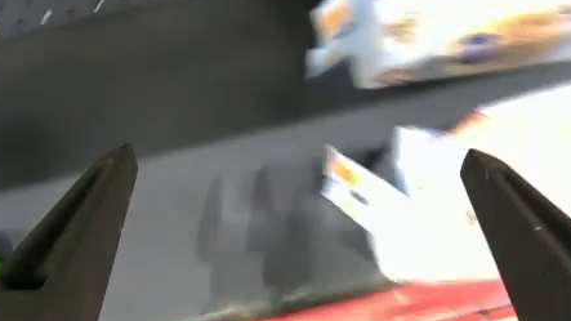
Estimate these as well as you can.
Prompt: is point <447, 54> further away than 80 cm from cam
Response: no

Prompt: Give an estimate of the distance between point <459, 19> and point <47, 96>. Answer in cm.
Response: ~33.8 cm

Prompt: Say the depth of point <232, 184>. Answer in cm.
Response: ~32.6 cm

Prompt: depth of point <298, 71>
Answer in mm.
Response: ~364 mm

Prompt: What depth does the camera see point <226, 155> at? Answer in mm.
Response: ~336 mm

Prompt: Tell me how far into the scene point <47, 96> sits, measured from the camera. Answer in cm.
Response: ~37.1 cm

